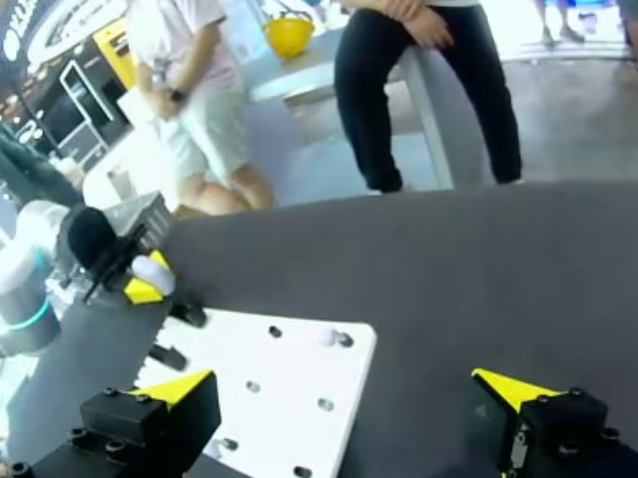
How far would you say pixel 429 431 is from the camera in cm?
21.0

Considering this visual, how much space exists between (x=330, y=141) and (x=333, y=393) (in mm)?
2060

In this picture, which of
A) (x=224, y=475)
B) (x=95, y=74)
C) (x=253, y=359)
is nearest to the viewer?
(x=224, y=475)

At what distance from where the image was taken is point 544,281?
0.243m

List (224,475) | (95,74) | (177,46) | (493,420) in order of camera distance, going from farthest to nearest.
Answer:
(95,74), (177,46), (224,475), (493,420)

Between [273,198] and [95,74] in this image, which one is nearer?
[273,198]

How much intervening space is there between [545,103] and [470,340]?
191.6cm

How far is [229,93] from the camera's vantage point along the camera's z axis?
44.82 inches

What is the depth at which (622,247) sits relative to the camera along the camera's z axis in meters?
0.217

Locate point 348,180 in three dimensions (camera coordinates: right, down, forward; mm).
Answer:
(148, -305, 1770)

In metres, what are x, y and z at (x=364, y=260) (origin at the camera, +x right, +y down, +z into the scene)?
(0.048, 0.022, 0.361)

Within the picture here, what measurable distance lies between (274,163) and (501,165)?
1441 mm

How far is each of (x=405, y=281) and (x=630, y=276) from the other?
21.1cm

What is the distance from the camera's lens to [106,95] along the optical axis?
456.5cm

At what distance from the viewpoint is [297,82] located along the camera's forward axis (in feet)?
3.568

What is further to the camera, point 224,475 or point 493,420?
point 224,475

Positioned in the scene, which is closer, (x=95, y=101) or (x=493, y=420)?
(x=493, y=420)

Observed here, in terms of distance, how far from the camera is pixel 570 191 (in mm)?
287

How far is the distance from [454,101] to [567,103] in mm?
981

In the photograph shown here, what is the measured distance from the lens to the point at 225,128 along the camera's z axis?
1195 mm

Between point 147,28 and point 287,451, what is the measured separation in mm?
1300

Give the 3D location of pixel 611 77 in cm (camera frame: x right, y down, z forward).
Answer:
(182.0, -109.6, 143.7)

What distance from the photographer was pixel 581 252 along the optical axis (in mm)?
239
